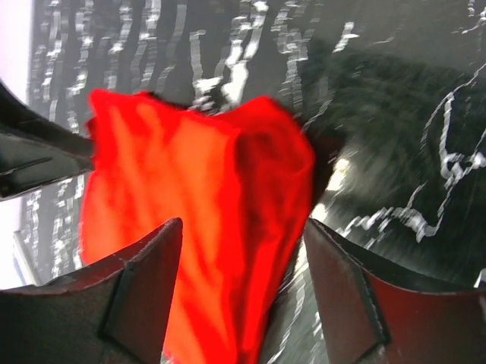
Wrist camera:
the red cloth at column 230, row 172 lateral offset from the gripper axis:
0.7 centimetres to the left
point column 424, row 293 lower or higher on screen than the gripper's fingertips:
lower
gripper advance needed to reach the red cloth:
3.4 centimetres
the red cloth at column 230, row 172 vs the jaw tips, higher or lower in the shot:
higher
